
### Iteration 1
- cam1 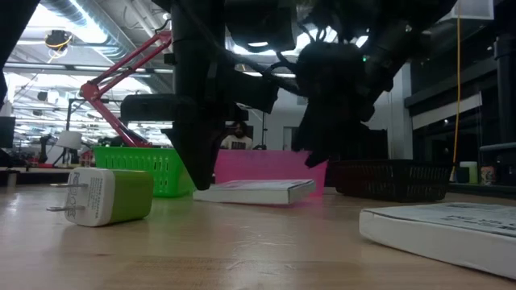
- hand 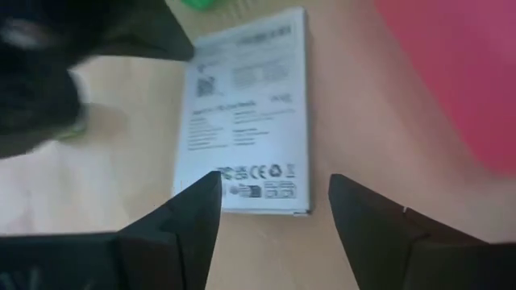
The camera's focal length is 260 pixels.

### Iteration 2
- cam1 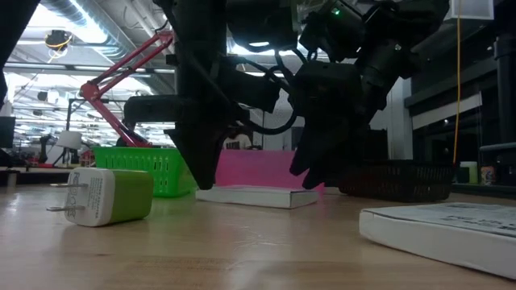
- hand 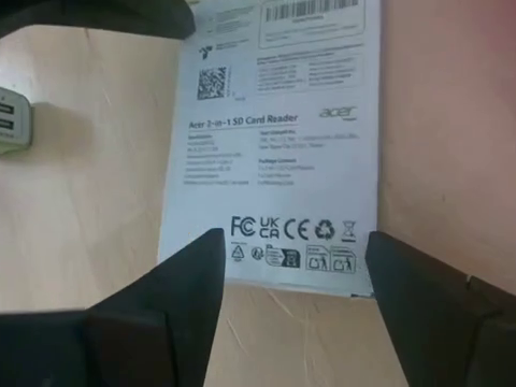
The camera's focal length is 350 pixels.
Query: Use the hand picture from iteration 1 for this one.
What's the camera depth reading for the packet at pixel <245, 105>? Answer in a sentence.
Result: From where the picture was taken, the packet at pixel <245, 105> is about 152 millimeters away.

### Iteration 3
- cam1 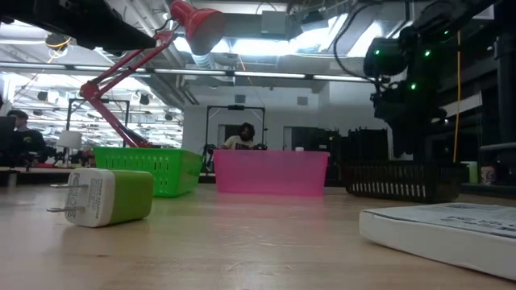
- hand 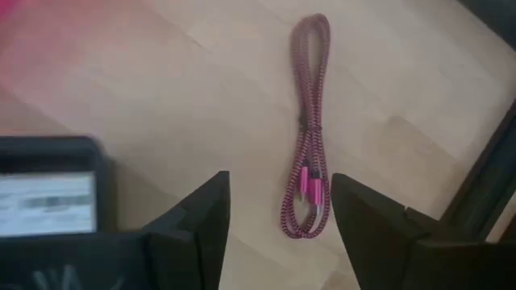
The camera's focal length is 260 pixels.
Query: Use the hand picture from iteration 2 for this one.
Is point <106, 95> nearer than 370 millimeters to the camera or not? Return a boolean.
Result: true
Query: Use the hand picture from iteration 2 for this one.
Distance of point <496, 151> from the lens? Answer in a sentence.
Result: Point <496, 151> is at a depth of 108 millimeters.
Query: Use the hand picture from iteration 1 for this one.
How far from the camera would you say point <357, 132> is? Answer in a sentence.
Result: From the look of it, point <357, 132> is 142 millimeters from the camera.
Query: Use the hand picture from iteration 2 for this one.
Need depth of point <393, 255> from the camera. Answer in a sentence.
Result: In camera coordinates, point <393, 255> has a depth of 88 millimeters.
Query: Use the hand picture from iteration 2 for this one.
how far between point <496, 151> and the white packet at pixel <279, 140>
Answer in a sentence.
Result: Point <496, 151> and the white packet at pixel <279, 140> sit about 71 millimeters from each other.
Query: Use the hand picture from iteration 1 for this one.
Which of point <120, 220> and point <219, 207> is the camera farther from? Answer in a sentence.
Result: Checking point <120, 220> against point <219, 207>, the farther from the camera turns out to be point <120, 220>.
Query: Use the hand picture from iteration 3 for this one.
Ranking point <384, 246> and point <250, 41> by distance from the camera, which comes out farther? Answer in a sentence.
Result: Of point <384, 246> and point <250, 41>, the one farther from the camera is point <250, 41>.
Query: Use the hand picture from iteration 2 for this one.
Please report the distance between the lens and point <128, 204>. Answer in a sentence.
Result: The range from the camera to point <128, 204> is 170 millimeters.
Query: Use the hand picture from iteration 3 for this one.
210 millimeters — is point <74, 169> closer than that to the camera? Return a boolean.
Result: true
